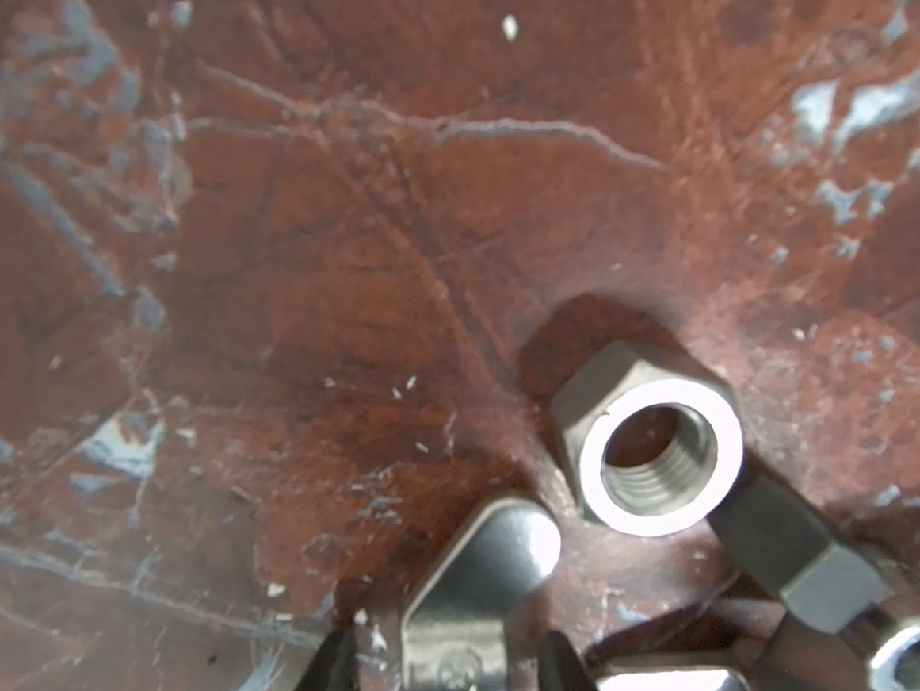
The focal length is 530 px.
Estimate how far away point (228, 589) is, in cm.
9.1
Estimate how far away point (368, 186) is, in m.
0.07
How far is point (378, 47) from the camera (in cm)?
6.6
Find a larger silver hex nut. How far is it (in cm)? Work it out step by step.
Location: (651, 498)
Edges: (626, 342), (674, 533)
Apparent span = √((674 − 626)² + (533 − 342)²) = 197 px
Real span ≈ 2.7 cm
Distance = focal length × real span / apparent span = 530 × 2.7 / 197 = 7.3 cm
